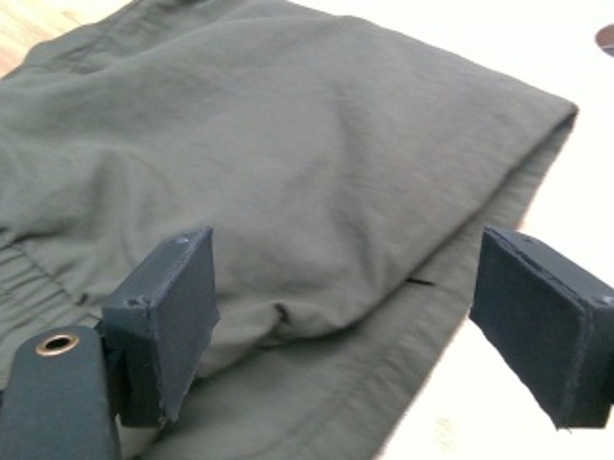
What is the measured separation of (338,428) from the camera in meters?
0.130

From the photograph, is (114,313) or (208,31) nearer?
(114,313)

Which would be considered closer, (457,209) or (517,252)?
(517,252)

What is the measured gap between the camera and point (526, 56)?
241 mm

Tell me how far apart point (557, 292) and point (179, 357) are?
0.218ft

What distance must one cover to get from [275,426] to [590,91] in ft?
0.739

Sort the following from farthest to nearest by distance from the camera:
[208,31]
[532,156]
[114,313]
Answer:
[208,31], [532,156], [114,313]

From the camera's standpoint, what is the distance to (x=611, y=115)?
20.3 cm

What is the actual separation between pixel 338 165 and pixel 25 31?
0.323 metres

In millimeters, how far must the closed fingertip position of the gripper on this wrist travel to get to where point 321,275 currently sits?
38

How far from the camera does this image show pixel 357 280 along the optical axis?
14.7 centimetres

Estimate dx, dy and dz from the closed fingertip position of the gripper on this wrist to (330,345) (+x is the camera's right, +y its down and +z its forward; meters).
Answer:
(-0.002, 0.034, 0.032)

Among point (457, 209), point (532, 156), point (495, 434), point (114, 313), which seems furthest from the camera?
point (532, 156)

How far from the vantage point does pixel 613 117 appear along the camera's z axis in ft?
0.663

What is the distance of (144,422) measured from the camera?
0.224 feet

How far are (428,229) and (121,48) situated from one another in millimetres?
215

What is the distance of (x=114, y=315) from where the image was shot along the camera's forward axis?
0.065 m

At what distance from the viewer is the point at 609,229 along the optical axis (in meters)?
0.165

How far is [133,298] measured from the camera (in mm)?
67

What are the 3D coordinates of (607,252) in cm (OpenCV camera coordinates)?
(11.6, 0.9, 15.9)

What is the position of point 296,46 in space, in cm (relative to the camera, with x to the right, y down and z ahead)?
(-0.6, -9.8, 22.3)

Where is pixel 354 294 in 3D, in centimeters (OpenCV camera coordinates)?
(1.6, 2.2, 14.5)

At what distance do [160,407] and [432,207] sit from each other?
124 mm

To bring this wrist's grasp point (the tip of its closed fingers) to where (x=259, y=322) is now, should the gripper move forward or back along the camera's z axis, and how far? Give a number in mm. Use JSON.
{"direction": "forward", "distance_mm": 25}

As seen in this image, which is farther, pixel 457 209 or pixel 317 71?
pixel 317 71

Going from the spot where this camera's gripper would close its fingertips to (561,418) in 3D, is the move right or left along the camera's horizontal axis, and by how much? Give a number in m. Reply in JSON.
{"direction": "right", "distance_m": 0.033}

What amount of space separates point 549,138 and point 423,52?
0.249 ft
